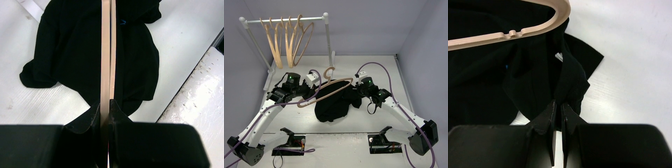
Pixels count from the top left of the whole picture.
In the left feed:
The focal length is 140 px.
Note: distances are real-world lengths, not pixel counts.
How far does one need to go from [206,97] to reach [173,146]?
0.451m

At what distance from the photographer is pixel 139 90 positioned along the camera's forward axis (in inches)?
13.07

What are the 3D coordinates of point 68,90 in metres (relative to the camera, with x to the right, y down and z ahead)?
(-0.109, 0.011, 0.355)

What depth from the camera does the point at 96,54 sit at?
301 millimetres

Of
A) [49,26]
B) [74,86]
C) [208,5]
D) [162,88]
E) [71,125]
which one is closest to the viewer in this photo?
[71,125]

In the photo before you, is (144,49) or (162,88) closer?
(144,49)

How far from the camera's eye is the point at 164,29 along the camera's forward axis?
39.1 cm

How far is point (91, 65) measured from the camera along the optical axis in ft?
0.987

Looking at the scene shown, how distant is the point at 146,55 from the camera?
13.25 inches

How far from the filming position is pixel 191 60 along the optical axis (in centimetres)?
39.7

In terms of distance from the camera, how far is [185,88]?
0.391m

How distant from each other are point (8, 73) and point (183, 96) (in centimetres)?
47.3

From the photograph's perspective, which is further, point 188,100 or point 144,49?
point 188,100

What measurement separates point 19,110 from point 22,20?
23.3 centimetres

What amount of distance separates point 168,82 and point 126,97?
0.143m

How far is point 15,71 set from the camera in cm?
34.3

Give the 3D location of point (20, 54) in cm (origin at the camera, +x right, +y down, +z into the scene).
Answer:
(-23.1, -8.0, 34.5)

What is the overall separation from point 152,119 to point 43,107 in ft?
0.952

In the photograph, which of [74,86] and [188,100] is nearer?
[74,86]

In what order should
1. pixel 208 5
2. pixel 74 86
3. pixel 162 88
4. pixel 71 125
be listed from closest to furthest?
pixel 71 125
pixel 74 86
pixel 162 88
pixel 208 5

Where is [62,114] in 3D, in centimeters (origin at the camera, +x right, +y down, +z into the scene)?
(-12.3, 7.3, 35.1)

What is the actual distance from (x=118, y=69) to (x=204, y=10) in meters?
0.340

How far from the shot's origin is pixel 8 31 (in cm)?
34.4
